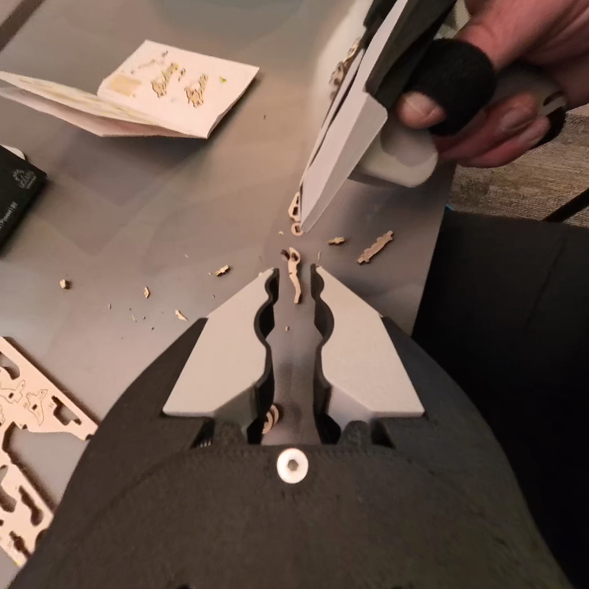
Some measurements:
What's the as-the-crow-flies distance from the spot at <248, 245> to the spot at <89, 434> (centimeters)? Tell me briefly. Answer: About 17.0 centimetres apart.
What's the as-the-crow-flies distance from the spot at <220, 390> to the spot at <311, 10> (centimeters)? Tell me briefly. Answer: About 37.0 centimetres apart.
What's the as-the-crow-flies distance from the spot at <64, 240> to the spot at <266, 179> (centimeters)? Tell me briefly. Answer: About 18.9 centimetres apart.
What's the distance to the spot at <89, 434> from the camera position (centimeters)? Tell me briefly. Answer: Roughly 16.8 centimetres.
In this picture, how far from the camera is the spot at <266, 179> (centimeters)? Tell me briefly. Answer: I'd estimate 20.6 centimetres.
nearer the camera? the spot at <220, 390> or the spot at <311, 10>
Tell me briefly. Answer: The spot at <220, 390> sits closer.
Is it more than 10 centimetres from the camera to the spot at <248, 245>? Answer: Yes.
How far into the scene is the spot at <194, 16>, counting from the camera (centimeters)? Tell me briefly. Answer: It's about 28.2 centimetres away.
